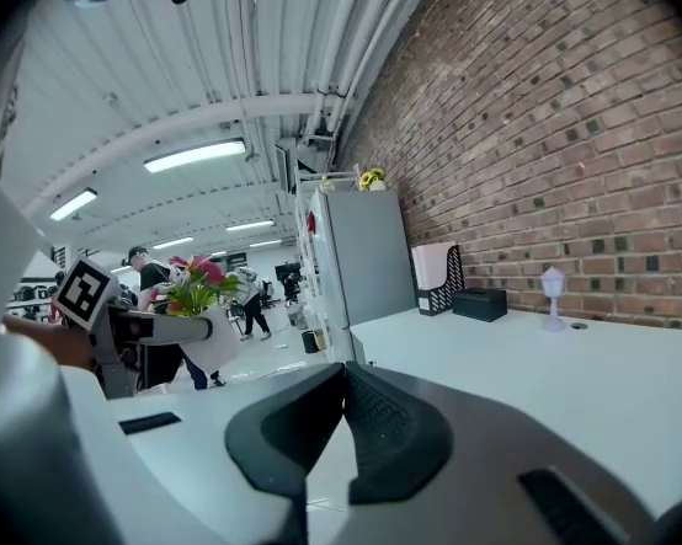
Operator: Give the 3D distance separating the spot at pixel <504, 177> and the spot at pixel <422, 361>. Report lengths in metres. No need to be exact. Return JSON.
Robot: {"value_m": 0.75}
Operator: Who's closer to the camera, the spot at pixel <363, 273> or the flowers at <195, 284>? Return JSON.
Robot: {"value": "flowers at <195, 284>"}
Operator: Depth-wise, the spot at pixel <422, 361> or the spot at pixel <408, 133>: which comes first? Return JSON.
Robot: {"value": "spot at pixel <422, 361>"}
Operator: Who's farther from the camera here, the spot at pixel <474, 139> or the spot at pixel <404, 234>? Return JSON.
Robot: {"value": "spot at pixel <404, 234>"}
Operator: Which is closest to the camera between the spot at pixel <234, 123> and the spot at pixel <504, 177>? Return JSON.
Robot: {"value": "spot at pixel <504, 177>"}
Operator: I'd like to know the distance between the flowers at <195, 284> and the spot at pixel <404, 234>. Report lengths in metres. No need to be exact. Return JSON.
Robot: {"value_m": 1.18}
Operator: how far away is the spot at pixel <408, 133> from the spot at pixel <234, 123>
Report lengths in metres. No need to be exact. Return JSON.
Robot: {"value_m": 2.06}
